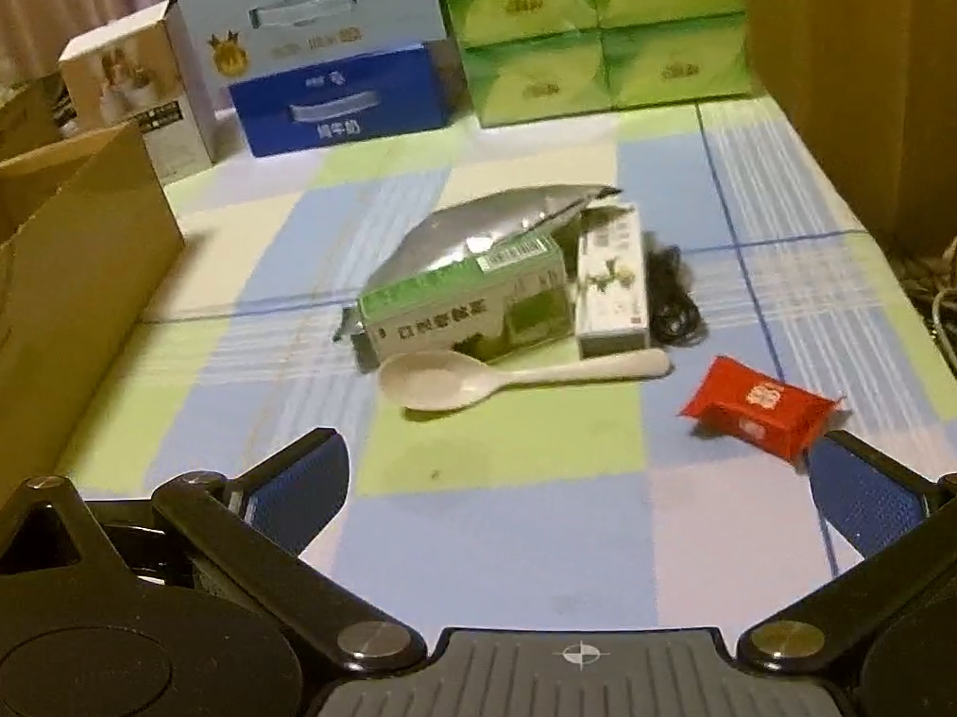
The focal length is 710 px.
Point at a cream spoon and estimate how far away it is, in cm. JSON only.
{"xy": [488, 376], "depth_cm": 37.6}
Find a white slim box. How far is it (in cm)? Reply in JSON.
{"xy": [613, 280], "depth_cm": 39.9}
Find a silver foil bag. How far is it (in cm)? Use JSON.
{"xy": [503, 223], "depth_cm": 42.3}
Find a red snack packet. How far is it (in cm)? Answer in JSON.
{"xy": [762, 402], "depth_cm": 31.0}
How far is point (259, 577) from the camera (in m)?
0.06
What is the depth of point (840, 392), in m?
0.34
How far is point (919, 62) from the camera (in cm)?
84.1
